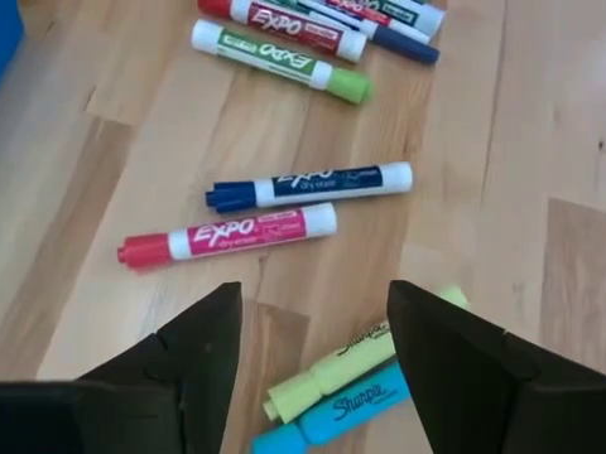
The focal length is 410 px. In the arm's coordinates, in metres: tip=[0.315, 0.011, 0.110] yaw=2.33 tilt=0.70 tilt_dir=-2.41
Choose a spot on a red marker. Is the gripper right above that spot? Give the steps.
Red marker: at (280, 20)
Going straight down, the gripper lands at: (295, 342)
Offset right in the picture: about -0.010 m
Offset up in the picture: about 0.203 m
Picture right, in the arm's axes = (cos(yaw), sin(yaw)) = (cos(2.33), sin(2.33)) = (-0.688, 0.725)
Picture up, in the arm's axes = (-sin(yaw), cos(yaw)) = (-0.725, -0.688)
Move = offset right * picture right + offset up * picture up = -0.010 * (-0.688, 0.725) + 0.203 * (-0.725, -0.688) = (-0.140, -0.147) m
Goal = tip + move = (0.315, 0.011) + (-0.140, -0.147) = (0.175, -0.136) m
Length of the move = sqrt((-0.140)^2 + (-0.147)^2) = 0.203 m
Lined up (within 0.02 m)? 0.203 >= 0.02, so no
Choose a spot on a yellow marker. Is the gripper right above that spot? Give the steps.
Yellow marker: at (356, 358)
Going straight down, the gripper lands at: (295, 342)
Offset right in the picture: about 0.030 m
Offset up in the picture: about -0.009 m
Picture right, in the arm's axes = (cos(yaw), sin(yaw)) = (cos(2.33), sin(2.33)) = (-0.688, 0.725)
Picture up, in the arm's axes = (-sin(yaw), cos(yaw)) = (-0.725, -0.688)
Move = offset right * picture right + offset up * picture up = 0.030 * (-0.688, 0.725) + (-0.009) * (-0.725, -0.688) = (-0.014, 0.028) m
Goal = tip + move = (0.315, 0.011) + (-0.014, 0.028) = (0.301, 0.039) m
Length of the move = sqrt((-0.014)^2 + 0.028^2) = 0.031 m
Lined up (within 0.02 m)? 0.031 >= 0.02, so no
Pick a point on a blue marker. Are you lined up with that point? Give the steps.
Blue marker: at (386, 178)
Going straight down, the gripper lands at: (295, 342)
Offset right in the picture: about 0.053 m
Offset up in the picture: about 0.092 m
Picture right, in the arm's axes = (cos(yaw), sin(yaw)) = (cos(2.33), sin(2.33)) = (-0.688, 0.725)
Picture up, in the arm's axes = (-sin(yaw), cos(yaw)) = (-0.725, -0.688)
Move = offset right * picture right + offset up * picture up = 0.053 * (-0.688, 0.725) + 0.092 * (-0.725, -0.688) = (-0.103, -0.025) m
Goal = tip + move = (0.315, 0.011) + (-0.103, -0.025) = (0.212, -0.014) m
Length of the move = sqrt((-0.103)^2 + (-0.025)^2) = 0.106 m
Lined up (within 0.02 m)? 0.106 >= 0.02, so no
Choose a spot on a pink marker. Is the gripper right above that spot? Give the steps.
Pink marker: at (306, 222)
Going straight down, the gripper lands at: (295, 342)
Offset right in the picture: about 0.005 m
Offset up in the picture: about 0.063 m
Picture right, in the arm's axes = (cos(yaw), sin(yaw)) = (cos(2.33), sin(2.33)) = (-0.688, 0.725)
Picture up, in the arm's axes = (-sin(yaw), cos(yaw)) = (-0.725, -0.688)
Move = offset right * picture right + offset up * picture up = 0.005 * (-0.688, 0.725) + 0.063 * (-0.725, -0.688) = (-0.049, -0.040) m
Goal = tip + move = (0.315, 0.011) + (-0.049, -0.040) = (0.266, -0.029) m
Length of the move = sqrt((-0.049)^2 + (-0.040)^2) = 0.063 m
Lined up (within 0.02 m)? 0.063 >= 0.02, so no
